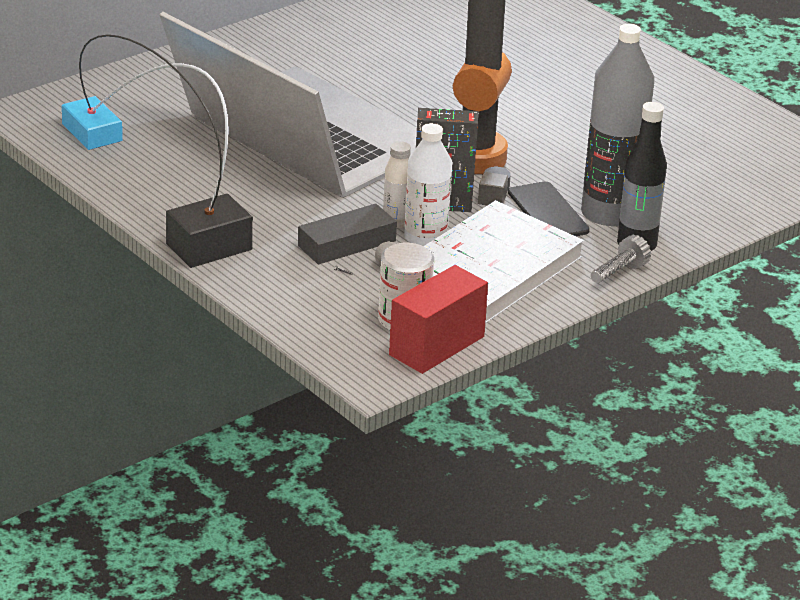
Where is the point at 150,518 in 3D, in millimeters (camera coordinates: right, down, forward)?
(-452, 396, 4283)

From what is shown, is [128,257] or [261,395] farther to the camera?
[261,395]

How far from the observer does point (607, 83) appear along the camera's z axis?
11.302 ft

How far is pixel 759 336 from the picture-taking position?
15.942ft

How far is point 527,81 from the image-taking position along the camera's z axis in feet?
12.908

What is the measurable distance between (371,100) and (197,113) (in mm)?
292

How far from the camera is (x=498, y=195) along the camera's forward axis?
358.4 cm

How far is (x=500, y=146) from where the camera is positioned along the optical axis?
3.681 metres

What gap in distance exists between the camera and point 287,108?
3.531 metres

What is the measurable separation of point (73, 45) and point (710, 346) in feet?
5.246

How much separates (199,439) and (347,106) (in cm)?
93.4

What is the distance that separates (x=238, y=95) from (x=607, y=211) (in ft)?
1.940

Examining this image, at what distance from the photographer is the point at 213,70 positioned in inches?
142.63

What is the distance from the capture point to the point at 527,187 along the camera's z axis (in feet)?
11.921

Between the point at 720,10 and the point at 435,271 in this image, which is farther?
the point at 720,10

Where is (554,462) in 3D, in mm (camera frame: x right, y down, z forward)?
(293, 308, 4475)

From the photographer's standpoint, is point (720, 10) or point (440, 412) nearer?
point (440, 412)
